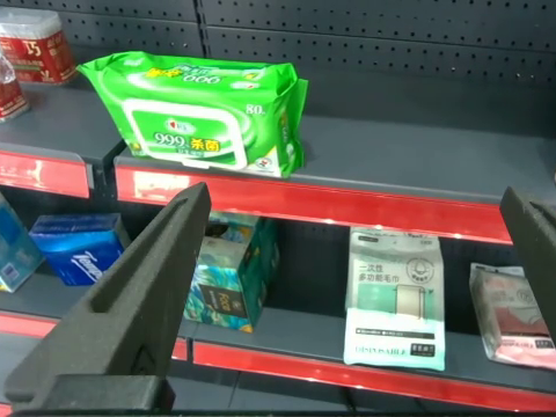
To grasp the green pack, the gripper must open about 9.9 centimeters.
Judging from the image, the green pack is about 17.3 centimeters long.
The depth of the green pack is 32.0 centimeters.
